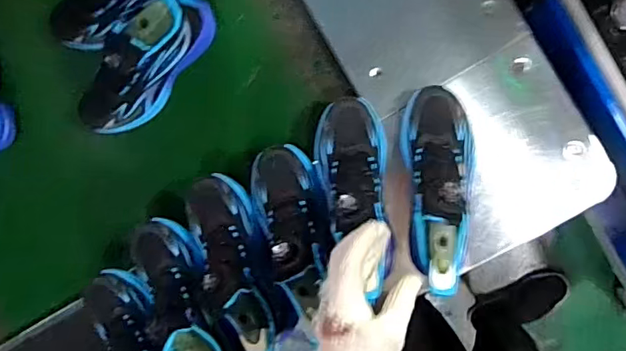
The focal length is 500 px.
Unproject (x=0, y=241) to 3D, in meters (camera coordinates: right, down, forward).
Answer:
(-0.506, 0.106, 0.838)

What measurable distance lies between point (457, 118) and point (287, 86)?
0.253 metres

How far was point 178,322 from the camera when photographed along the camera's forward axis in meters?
0.643

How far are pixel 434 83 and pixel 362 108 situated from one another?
0.376 ft

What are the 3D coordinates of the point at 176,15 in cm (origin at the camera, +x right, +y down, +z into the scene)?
(-18.0, -21.4, 66.7)

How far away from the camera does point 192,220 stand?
0.706 meters

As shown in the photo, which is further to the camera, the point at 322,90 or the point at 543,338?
the point at 543,338

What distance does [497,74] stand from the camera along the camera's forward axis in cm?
66.9

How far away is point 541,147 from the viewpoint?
66.9 cm

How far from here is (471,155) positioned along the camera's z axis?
2.071 feet

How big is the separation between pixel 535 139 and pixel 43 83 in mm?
770

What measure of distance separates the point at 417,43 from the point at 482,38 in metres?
0.086

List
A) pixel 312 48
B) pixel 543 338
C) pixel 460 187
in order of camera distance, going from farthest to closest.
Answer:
pixel 543 338 > pixel 312 48 > pixel 460 187

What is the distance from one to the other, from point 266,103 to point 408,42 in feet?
0.738

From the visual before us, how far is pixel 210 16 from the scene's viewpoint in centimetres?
72.5

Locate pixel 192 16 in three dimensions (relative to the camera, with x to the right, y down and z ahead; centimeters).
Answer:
(-16.6, -22.2, 69.3)

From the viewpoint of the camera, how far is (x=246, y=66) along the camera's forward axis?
75.3 centimetres

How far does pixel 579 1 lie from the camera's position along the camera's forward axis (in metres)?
0.702

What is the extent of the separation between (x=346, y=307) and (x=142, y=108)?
46.2 cm

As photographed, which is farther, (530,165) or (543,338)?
(543,338)

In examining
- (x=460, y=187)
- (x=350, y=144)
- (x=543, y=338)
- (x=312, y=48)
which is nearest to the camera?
(x=460, y=187)

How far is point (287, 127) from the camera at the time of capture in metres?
0.748
